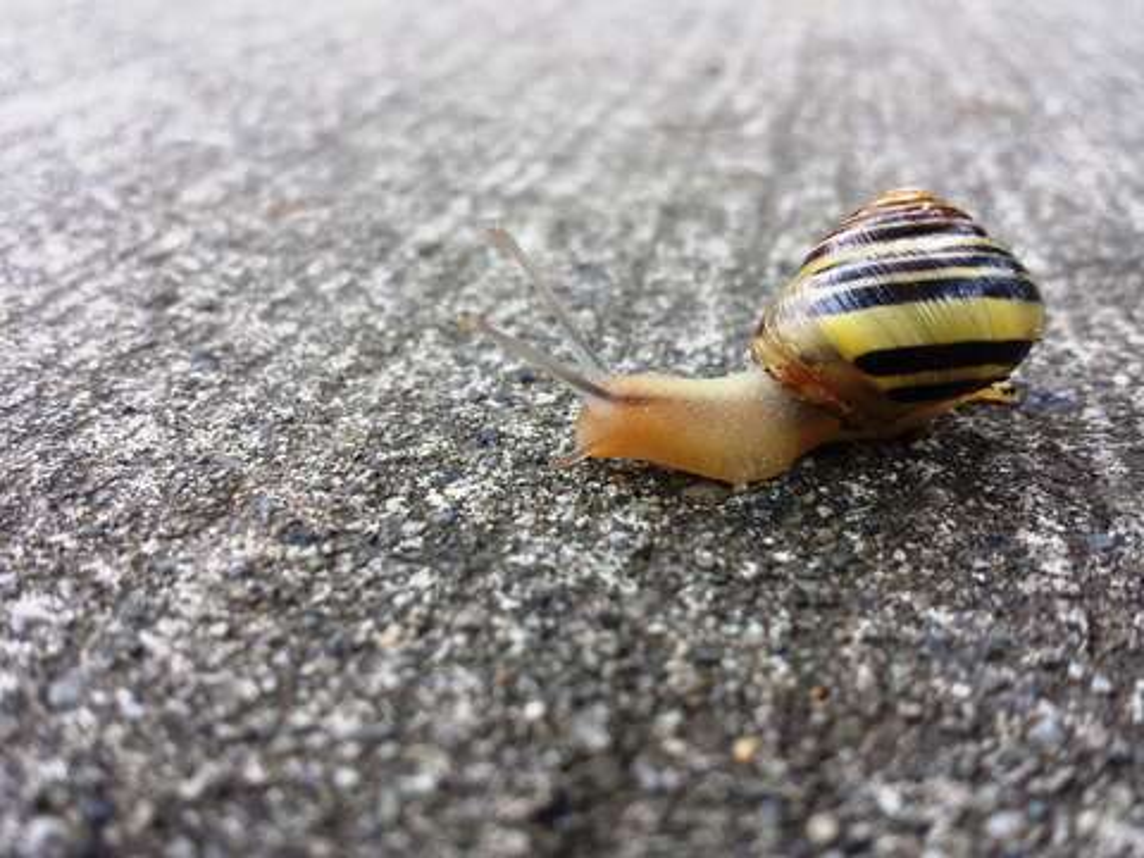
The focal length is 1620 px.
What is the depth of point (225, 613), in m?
0.097
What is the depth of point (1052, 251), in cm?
14.5
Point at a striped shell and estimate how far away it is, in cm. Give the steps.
Pixel: (902, 313)
Endpoints: (754, 353), (1028, 277)
Span in the image = √((1028 - 754)² + (353 - 277)²) = 284 px
Actual span ≈ 1.9 cm
Depth = focal length × actual span / span in the image = 1620 × 1.9 / 284 = 10.8 cm
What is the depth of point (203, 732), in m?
0.089
